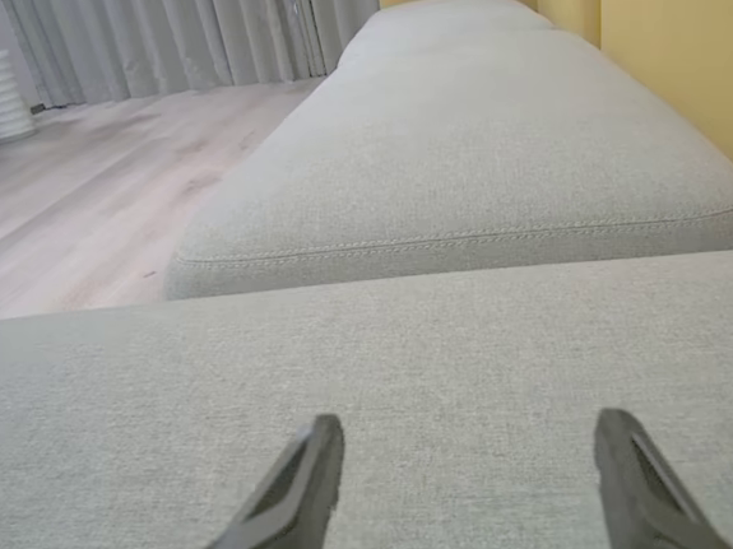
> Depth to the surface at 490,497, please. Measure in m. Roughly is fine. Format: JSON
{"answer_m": 0.19}
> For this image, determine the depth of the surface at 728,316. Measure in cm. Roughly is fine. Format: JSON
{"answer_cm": 27}
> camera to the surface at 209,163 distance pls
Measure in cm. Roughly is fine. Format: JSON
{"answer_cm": 229}
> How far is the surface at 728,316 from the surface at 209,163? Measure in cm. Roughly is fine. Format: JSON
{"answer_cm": 216}
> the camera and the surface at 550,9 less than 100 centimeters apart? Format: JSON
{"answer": false}
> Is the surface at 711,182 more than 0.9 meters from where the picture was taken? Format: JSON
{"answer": false}
